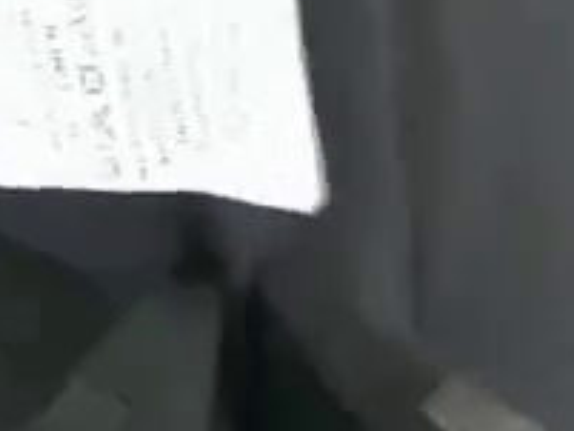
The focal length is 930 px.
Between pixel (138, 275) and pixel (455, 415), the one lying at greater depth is pixel (138, 275).
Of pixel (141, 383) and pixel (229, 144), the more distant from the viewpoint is pixel (229, 144).
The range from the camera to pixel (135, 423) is 6.6cm.
